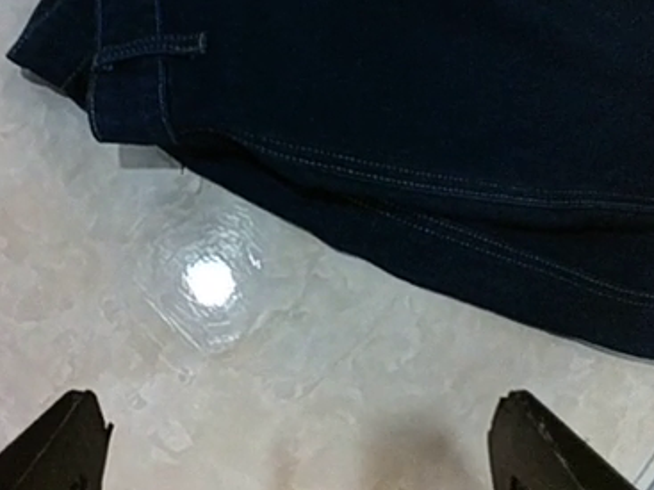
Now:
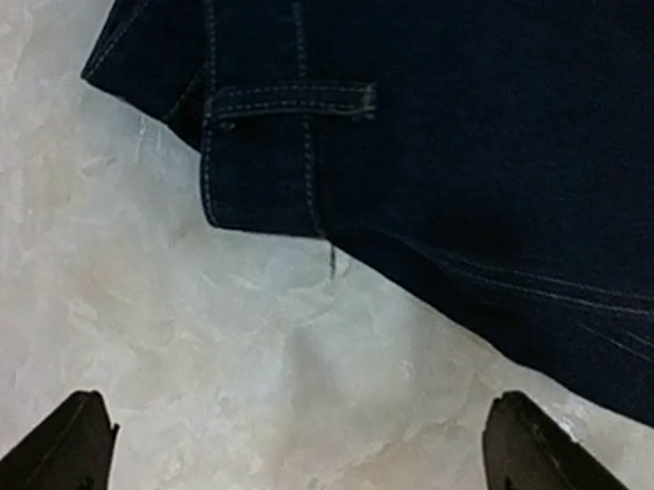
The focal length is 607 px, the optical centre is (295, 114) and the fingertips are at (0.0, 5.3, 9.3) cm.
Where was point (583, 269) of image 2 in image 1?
[371, 150]
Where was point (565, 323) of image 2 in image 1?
[375, 214]
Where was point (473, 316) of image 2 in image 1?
[298, 212]
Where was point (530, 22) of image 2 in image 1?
out of view
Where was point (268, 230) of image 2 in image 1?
[135, 141]
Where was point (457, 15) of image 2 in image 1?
out of view
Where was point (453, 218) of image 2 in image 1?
[263, 112]
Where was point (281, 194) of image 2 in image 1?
[143, 104]
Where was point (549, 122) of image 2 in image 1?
[334, 52]
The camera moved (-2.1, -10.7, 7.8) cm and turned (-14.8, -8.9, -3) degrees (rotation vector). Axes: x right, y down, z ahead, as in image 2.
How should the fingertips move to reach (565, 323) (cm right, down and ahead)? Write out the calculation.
Match in image 1: (375, 214)
Lens distortion: too large to triangulate
Estimated depth ≈ 21.2 cm
Right of the camera ≈ 10.6 cm
Down from the camera ≈ 8.2 cm
Offset = (right, down, depth) − fingertips = (10.6, 8.2, 21.2) − (0.0, 5.3, 9.3) = (10.6, 2.9, 11.9) cm
Is that point where the fingertips would close? no
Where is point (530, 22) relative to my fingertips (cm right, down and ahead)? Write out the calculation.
Match in image 1: out of view, so can't triangulate
Estimated depth ≈ 20.3 cm
Right of the camera ≈ 8.3 cm
Down from the camera ≈ -3.3 cm
Offset = (right, down, depth) − fingertips = (8.3, -3.3, 20.3) − (0.0, 5.3, 9.3) = (8.3, -8.6, 11.0) cm
Is that point where the fingertips would close? no
